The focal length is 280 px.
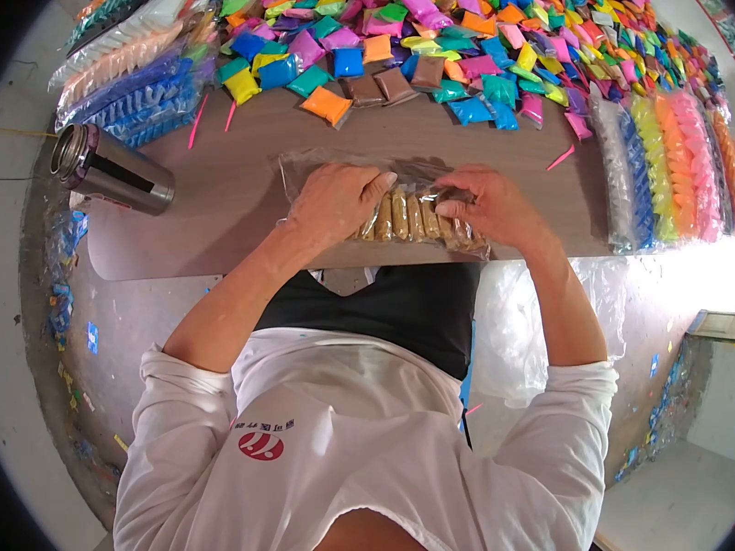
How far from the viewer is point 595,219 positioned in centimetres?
38.9

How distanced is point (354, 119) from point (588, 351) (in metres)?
0.442

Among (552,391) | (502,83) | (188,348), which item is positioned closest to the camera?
(188,348)

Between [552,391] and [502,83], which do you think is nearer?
[552,391]

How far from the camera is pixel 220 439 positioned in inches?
8.88

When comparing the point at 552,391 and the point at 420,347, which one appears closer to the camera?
the point at 552,391

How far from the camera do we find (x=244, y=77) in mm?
343

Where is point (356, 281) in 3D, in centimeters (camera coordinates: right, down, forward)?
(-3.8, 2.0, 99.2)

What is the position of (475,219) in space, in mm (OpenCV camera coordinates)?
(117, -61, 287)

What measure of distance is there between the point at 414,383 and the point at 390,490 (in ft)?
0.634

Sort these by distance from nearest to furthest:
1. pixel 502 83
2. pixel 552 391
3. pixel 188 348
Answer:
pixel 188 348, pixel 552 391, pixel 502 83

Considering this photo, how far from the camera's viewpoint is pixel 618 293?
63.6 centimetres

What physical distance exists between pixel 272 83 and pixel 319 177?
23.5 cm

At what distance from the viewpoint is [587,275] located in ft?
1.791

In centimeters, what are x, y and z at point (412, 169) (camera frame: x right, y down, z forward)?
(6.1, -14.4, 36.3)

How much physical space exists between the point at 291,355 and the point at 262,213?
0.202 m

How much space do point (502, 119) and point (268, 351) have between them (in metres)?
0.523

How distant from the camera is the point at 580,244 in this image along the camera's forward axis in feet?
1.267

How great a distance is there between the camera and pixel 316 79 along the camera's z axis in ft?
1.144

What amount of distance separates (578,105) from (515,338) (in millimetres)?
568

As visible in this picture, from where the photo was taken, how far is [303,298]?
48.4 centimetres

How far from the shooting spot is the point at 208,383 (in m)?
0.249
